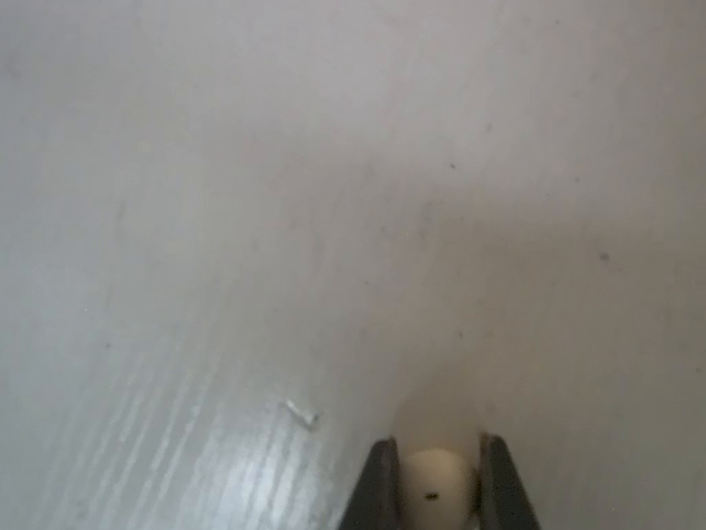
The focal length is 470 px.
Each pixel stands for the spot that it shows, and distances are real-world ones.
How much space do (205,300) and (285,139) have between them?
36mm

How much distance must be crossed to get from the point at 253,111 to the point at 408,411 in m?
0.068

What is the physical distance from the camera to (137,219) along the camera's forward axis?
107 mm

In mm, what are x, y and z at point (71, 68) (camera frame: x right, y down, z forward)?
(-58, -39, 106)

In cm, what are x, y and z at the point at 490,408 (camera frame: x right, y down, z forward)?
(3.0, 2.9, 10.1)

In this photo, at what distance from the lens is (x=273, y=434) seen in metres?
0.109

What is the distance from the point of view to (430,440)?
104 mm

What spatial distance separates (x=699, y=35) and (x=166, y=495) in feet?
0.478

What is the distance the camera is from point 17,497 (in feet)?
0.385

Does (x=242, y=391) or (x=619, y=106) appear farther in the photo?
(x=242, y=391)

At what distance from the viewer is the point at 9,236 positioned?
0.112m

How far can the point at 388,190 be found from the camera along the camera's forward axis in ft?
0.321

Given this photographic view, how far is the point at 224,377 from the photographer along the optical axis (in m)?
0.109

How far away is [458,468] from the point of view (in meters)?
0.095

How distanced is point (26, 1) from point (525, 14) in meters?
0.106
